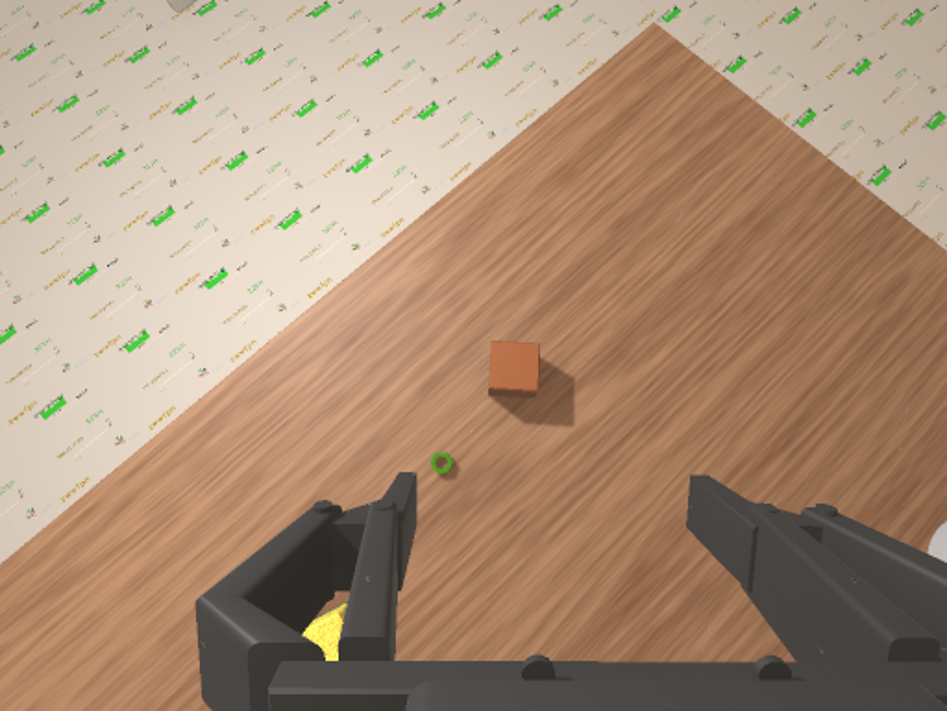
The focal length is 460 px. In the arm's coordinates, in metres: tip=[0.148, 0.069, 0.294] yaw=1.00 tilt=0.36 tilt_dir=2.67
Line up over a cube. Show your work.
Cube: at (515, 369)
Spot straight below the gripper: (510, 476)
Gap right in the image ≈ 0.002 m
Gap up in the image ≈ 0.082 m
Image right, in the arm's axes = (cos(yaw), sin(yaw)) = (cos(1.00), sin(1.00)) = (0.540, 0.841)
Image up, in the arm's axes = (-sin(yaw), cos(yaw)) = (-0.841, 0.540)
Move = gap right × image right + gap up × image up = 0.002 × (0.540, 0.841) + 0.082 × (-0.841, 0.540) = (-0.068, 0.046) m
Goal = tip + move = (0.148, 0.069) + (-0.068, 0.046) = (0.080, 0.115) m
Length of the move = √((-0.068)² + 0.046²) = 0.082 m
Lined up before moving (within 0.02 m)? 0.082 ≥ 0.02, so no
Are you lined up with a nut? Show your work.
Nut: at (435, 458)
Spot straight below the gripper: (510, 476)
Gap right in the image ≈ -0.062 m
Gap up in the image ≈ 0.015 m
Image right, in the arm's axes = (cos(yaw), sin(yaw)) = (cos(1.00), sin(1.00)) = (0.540, 0.841)
Image up, in the arm's axes = (-sin(yaw), cos(yaw)) = (-0.841, 0.540)
Move = gap right × image right + gap up × image up = -0.062 × (0.540, 0.841) + 0.015 × (-0.841, 0.540) = (-0.046, -0.044) m
Goal = tip + move = (0.148, 0.069) + (-0.046, -0.044) = (0.102, 0.025) m
Length of the move = √((-0.046)² + (-0.044)²) = 0.064 m
Lined up (within 0.02 m)? 0.064 ≥ 0.02, so no
